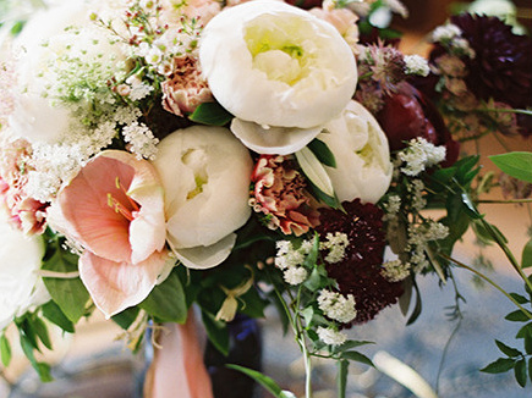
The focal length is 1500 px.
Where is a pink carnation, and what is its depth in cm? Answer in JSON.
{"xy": [18, 193], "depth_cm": 96.5}
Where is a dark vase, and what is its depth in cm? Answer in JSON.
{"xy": [237, 382], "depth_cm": 111.6}
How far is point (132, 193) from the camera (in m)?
0.923
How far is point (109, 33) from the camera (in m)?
0.956
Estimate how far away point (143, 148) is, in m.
0.930
